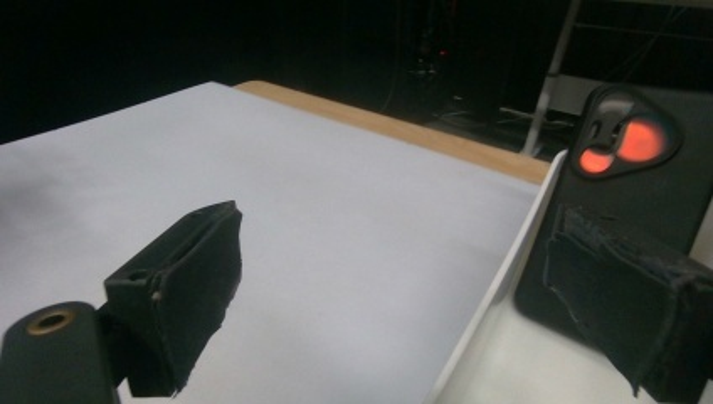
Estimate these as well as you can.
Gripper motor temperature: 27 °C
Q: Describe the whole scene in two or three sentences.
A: Two dark gripper fingers reach over a plain white surface with a light wooden edge behind it. On the right, a black phone with reddish-orange reflections in its camera area rests in a white tray or container. The background is very dark, with a pale metal frame partly visible.
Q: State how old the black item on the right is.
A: Can't tell from the photo.
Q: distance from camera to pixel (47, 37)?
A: 0.942 metres.
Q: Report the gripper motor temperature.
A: The gripper motor temperature is 27 °C.
